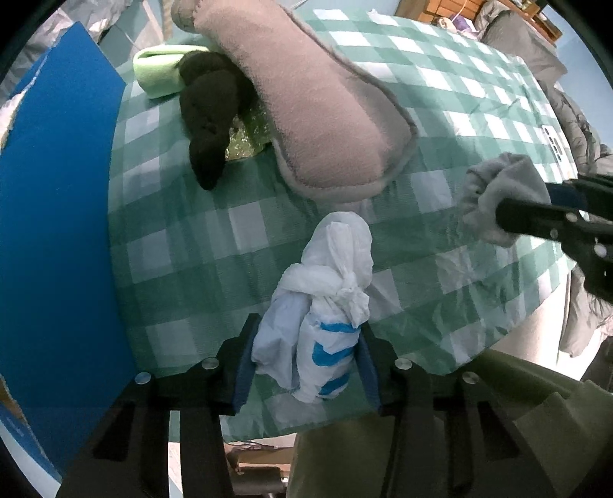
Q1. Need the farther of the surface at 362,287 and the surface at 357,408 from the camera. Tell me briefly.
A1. Probably the surface at 357,408.

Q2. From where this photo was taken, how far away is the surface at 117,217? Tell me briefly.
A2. Around 131 millimeters.

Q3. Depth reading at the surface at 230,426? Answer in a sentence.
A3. I'd estimate 126 millimeters.

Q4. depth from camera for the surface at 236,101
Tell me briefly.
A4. Depth: 109 millimeters.

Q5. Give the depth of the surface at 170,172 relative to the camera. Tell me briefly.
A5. 135 millimeters from the camera.

